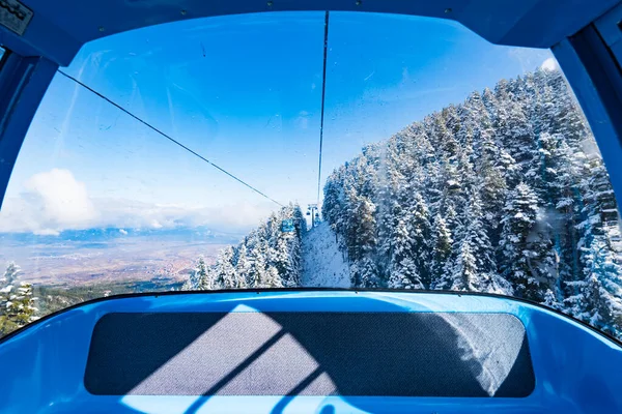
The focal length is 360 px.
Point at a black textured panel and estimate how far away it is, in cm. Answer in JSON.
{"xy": [308, 353], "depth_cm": 99.1}
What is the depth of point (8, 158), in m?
0.825
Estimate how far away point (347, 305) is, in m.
1.009
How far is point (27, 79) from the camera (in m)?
0.821
